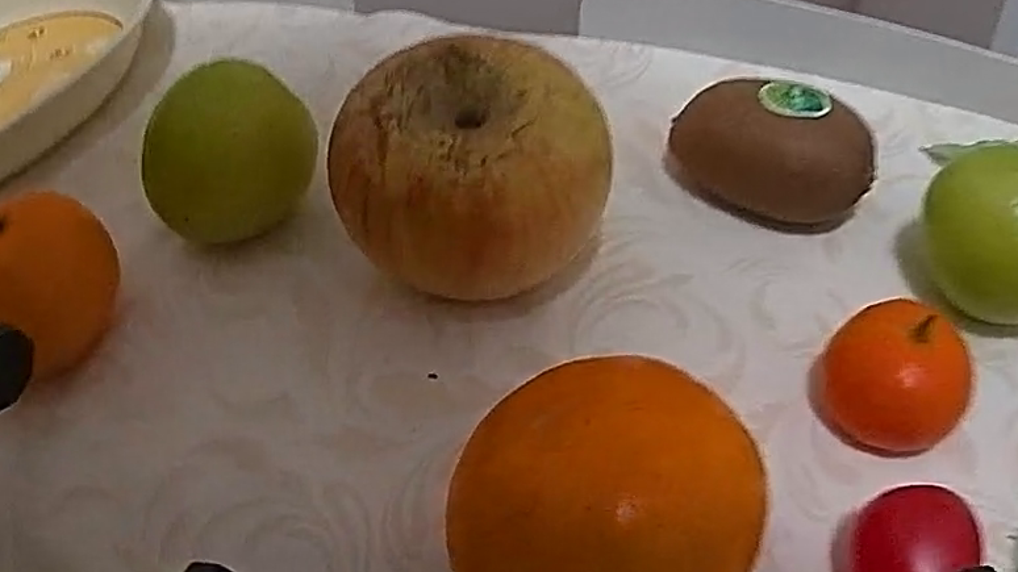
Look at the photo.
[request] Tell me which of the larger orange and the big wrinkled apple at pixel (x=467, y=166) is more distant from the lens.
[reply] big wrinkled apple
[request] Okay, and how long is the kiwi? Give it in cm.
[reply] 6.4
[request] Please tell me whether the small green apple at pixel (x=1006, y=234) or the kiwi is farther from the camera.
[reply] kiwi
